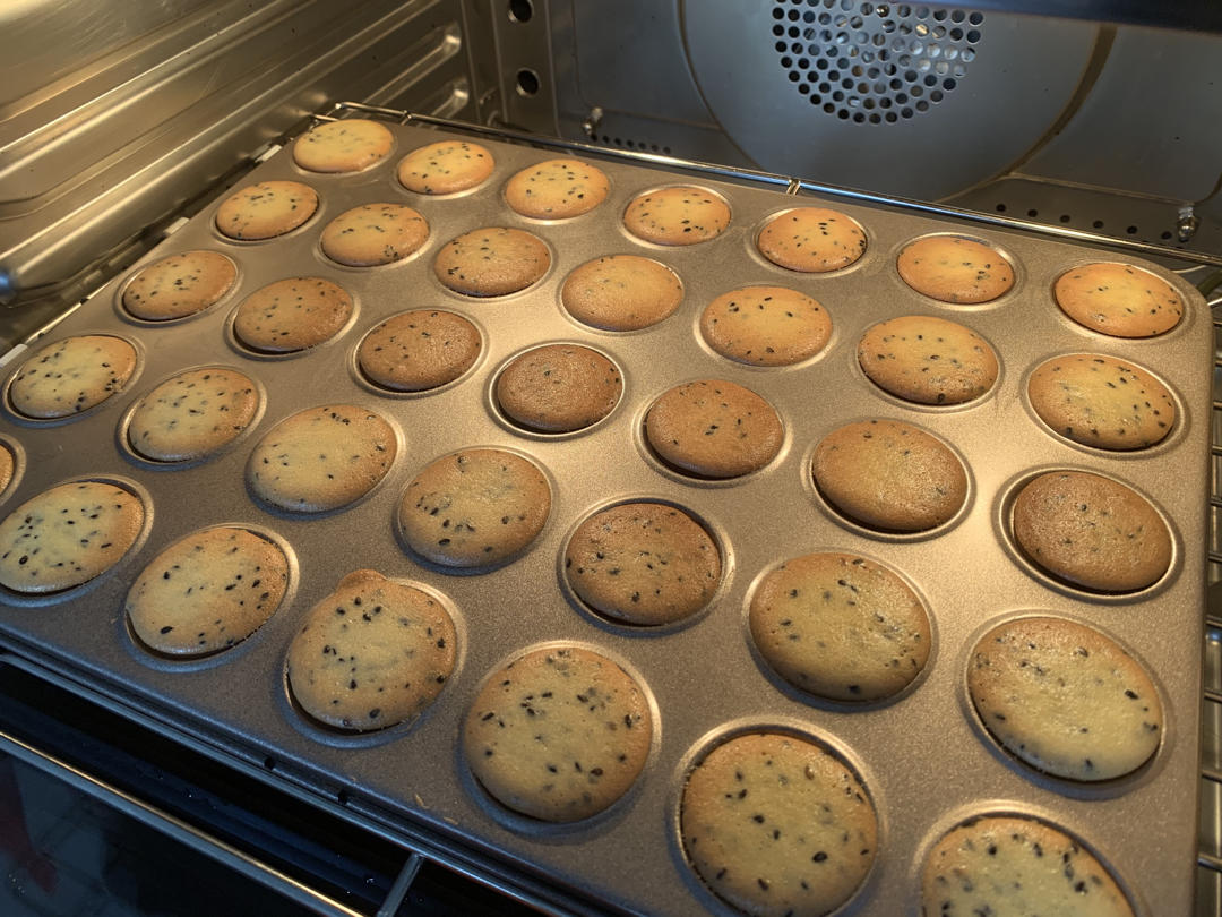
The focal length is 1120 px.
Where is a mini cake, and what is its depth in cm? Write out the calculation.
Location: (559, 735)
Edges: (466, 757), (650, 713)
Size in pixels = √((650 - 466)² + (757 - 713)²) = 189 px
Actual size ≈ 4.4 cm
Depth = focal length × actual size / size in pixels = 1120 × 4.4 / 189 = 26.1 cm
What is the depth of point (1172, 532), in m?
0.29
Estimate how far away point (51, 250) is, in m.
0.36
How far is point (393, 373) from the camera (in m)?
0.34
